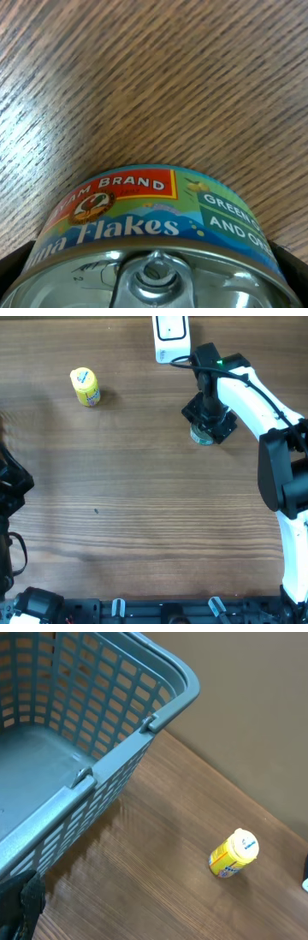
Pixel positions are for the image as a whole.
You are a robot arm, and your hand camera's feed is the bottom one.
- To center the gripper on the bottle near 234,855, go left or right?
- My answer: right.
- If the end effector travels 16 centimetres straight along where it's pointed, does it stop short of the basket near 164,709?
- yes
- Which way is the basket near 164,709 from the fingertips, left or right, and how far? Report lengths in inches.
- It's 0.8 inches left.
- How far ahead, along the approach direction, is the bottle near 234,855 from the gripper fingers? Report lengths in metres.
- About 0.304 metres, forward only.
